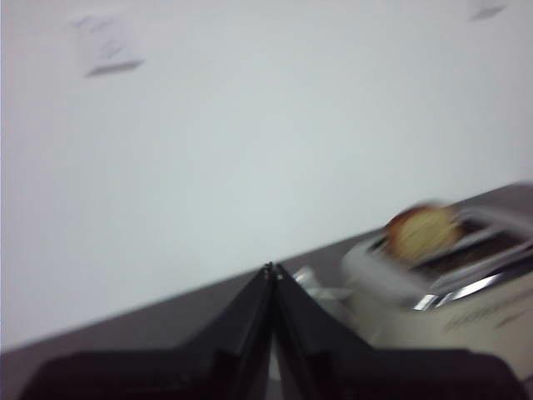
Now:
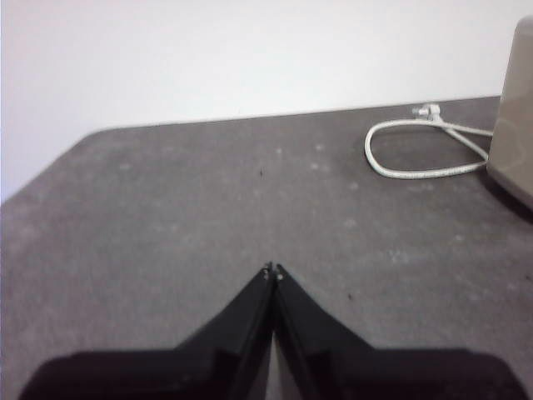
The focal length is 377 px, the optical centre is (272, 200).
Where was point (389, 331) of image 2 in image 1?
out of view
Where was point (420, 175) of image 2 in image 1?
hidden
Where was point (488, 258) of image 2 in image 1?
out of view
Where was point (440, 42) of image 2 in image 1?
[298, 212]
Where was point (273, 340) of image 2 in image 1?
on the gripper
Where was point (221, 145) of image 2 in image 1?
hidden
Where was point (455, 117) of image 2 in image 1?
[326, 277]
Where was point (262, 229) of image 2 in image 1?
out of view
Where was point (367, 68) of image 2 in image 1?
[245, 244]
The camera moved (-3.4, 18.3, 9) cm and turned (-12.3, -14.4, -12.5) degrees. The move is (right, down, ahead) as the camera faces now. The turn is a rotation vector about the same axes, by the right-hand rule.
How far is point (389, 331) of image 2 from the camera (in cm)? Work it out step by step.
Same point in image 1: out of view, so can't triangulate
Depth by eye ≈ 27.6 cm
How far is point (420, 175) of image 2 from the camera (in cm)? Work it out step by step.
Same point in image 1: hidden, so can't triangulate
Depth by eye ≈ 47.8 cm
